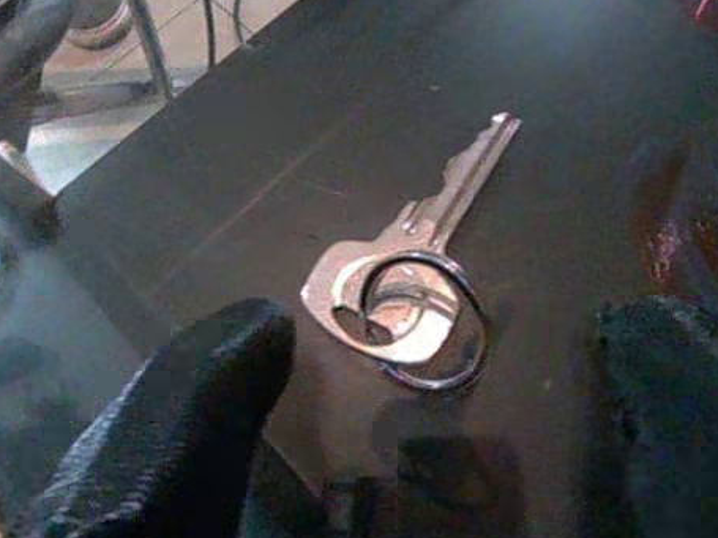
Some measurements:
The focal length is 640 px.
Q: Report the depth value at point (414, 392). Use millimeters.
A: 127 mm
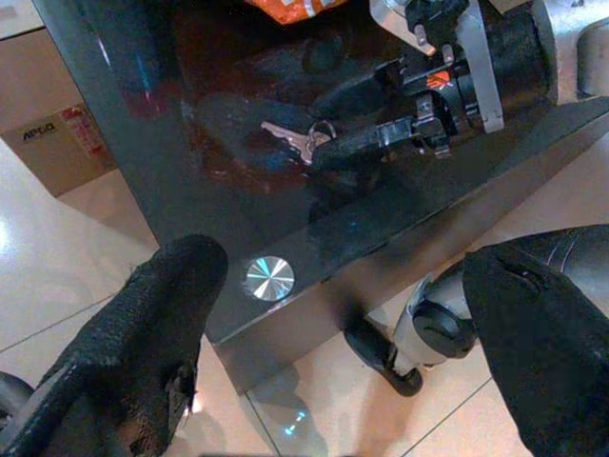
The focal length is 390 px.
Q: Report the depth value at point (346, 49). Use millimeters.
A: 321 mm
